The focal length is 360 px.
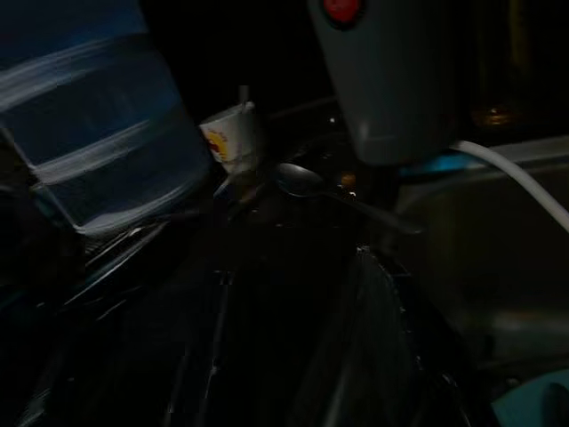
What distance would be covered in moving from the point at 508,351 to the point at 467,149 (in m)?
0.208

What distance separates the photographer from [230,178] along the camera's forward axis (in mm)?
515

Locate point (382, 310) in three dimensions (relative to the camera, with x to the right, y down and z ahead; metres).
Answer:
(0.023, 0.024, 0.082)

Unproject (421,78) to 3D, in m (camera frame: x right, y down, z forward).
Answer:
(0.121, -0.114, 0.314)

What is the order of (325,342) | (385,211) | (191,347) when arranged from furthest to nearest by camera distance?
(385,211) > (325,342) > (191,347)

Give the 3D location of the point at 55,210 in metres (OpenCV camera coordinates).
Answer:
(-0.333, 0.003, 0.514)

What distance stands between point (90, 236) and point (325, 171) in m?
0.343

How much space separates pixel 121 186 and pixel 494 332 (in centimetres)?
47.3

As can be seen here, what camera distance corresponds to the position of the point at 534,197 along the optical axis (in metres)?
0.311

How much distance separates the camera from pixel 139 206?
48.5cm

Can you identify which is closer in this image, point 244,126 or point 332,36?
point 332,36

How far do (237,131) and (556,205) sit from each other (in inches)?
14.23

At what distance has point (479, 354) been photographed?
365 mm

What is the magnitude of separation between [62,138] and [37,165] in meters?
0.049

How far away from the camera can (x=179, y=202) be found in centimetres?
49.4

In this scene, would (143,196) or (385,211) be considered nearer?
(385,211)

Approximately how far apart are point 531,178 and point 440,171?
0.076 meters

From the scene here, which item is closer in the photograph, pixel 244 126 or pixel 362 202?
pixel 362 202

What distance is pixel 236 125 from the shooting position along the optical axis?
0.481 metres

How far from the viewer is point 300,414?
0.587ft

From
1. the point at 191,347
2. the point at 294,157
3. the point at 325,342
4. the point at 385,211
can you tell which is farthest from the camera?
the point at 294,157

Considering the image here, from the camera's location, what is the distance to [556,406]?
258mm

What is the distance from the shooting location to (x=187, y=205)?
0.485 metres
